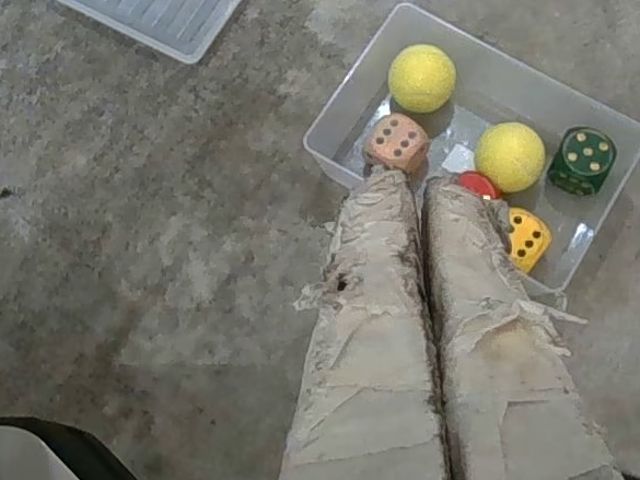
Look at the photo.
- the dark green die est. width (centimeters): 4.9
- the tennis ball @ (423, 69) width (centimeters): 6.2
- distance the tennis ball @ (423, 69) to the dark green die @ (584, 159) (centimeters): 16.8
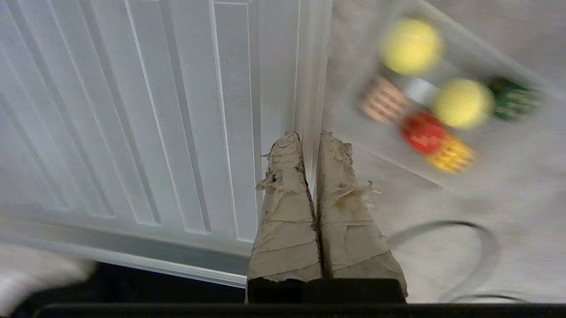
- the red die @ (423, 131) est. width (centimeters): 7.0
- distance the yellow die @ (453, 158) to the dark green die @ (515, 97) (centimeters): 11.1
